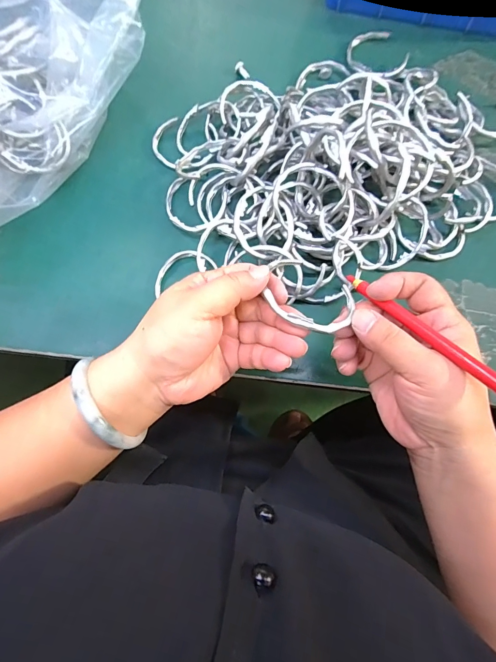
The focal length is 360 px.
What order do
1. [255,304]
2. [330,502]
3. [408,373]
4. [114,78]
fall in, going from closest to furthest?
[408,373], [255,304], [330,502], [114,78]

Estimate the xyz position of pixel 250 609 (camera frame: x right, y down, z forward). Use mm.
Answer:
(1, 114, 146)

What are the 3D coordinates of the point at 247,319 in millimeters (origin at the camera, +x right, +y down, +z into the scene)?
(-1, -8, 248)

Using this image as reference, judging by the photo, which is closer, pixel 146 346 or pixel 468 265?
pixel 146 346

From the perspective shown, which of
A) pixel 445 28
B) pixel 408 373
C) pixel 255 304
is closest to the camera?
pixel 408 373

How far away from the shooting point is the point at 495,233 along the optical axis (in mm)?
324

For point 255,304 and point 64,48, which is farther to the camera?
point 64,48

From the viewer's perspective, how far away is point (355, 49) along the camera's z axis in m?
0.381

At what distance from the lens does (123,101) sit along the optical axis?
37.5cm

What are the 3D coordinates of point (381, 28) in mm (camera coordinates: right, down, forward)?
(145, -327, 386)

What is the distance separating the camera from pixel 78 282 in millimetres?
327

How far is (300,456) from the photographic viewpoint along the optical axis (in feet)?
1.057

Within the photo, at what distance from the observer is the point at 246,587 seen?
15.3cm

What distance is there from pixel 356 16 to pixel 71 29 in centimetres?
29.6

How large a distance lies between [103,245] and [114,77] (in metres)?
0.156

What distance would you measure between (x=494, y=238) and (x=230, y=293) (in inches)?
10.46

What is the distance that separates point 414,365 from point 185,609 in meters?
0.164

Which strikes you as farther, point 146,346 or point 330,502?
point 330,502

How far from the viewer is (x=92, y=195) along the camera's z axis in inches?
13.84

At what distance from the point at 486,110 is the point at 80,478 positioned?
0.494 m

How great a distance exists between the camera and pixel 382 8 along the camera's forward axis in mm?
386

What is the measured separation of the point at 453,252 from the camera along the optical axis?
0.317 m
